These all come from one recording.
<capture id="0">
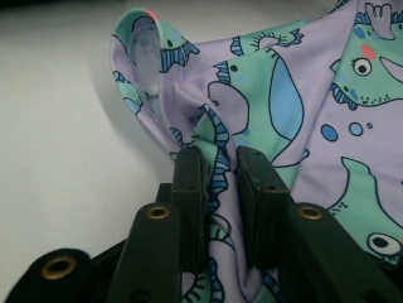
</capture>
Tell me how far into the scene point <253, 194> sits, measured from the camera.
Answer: about 7.3 centimeters
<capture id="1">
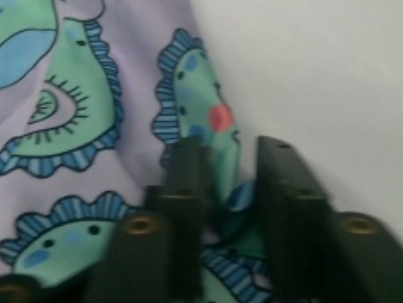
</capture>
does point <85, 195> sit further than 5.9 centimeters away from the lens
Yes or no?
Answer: yes
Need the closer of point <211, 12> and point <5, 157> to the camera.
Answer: point <5, 157>
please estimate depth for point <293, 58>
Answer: about 13.2 centimeters
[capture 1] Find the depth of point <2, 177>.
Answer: about 9.0 centimeters
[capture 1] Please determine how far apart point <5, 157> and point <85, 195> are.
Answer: about 2.3 centimeters
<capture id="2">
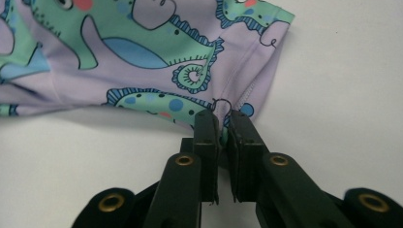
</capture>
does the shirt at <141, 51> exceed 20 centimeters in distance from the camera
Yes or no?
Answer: no
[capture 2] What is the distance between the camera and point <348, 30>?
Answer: about 15.9 centimeters
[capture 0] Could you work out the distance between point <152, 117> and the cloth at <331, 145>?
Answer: about 6.8 centimeters
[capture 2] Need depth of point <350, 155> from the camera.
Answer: about 11.7 centimeters
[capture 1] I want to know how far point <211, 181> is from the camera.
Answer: about 9.3 centimeters
